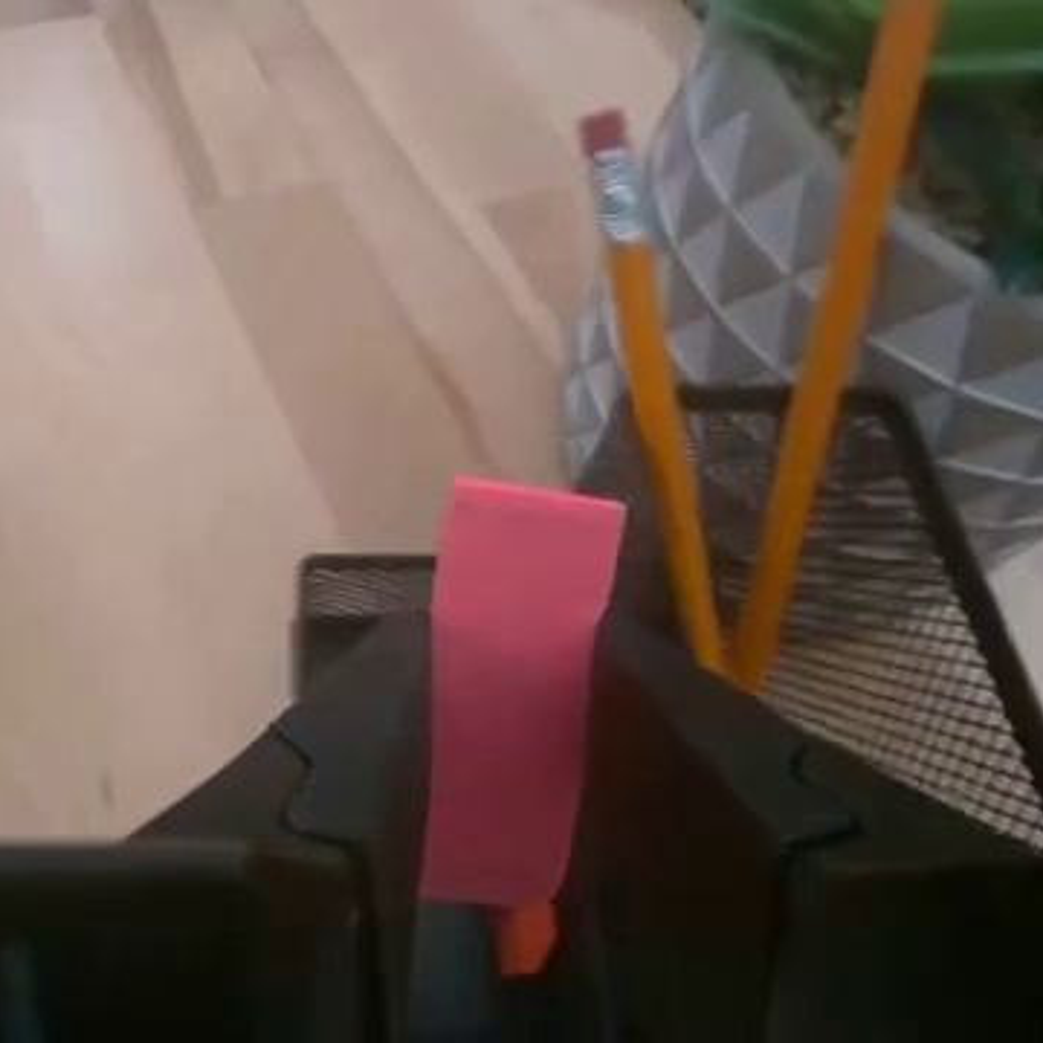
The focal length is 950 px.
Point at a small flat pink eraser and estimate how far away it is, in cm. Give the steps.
Pixel: (528, 580)
Edge pixels: (471, 901), (539, 489)
Size in pixels = sqrt((539 - 471)**2 + (901 - 489)**2) = 418 px
Physical size ~ 5.1 cm
Distance = focal length * physical size / size in pixels = 950 * 5.1 / 418 = 11.6 cm
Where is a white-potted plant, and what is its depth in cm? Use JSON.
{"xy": [960, 320], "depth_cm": 15.3}
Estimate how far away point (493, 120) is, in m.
0.35
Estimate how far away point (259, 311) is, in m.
0.28
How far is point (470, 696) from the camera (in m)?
0.11
